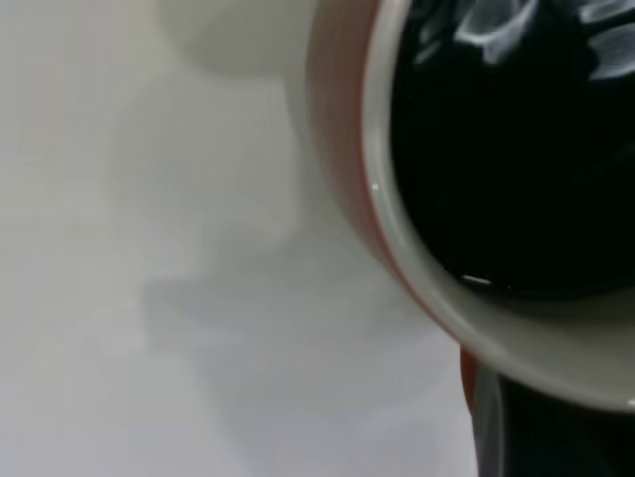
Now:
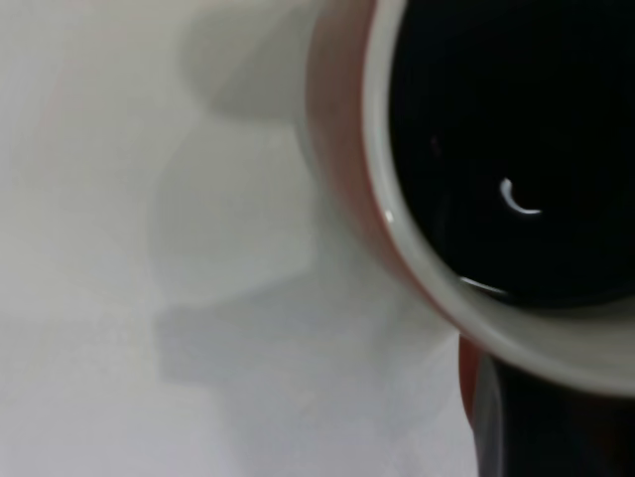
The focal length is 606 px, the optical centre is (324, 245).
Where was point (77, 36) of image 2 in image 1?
out of view
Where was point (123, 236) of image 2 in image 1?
out of view
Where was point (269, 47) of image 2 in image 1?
out of view
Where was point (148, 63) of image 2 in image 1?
out of view
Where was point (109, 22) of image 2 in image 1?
out of view
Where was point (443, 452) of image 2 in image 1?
out of view
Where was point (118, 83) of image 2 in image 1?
out of view
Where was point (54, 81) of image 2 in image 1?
out of view
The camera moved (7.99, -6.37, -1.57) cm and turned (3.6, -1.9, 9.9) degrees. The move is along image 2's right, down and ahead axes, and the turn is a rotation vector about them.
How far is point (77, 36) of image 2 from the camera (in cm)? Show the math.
In image 1: out of view, so can't triangulate
Depth ≈ 17.1 cm
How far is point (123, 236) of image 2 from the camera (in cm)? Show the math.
In image 1: out of view, so can't triangulate
Depth ≈ 18.3 cm
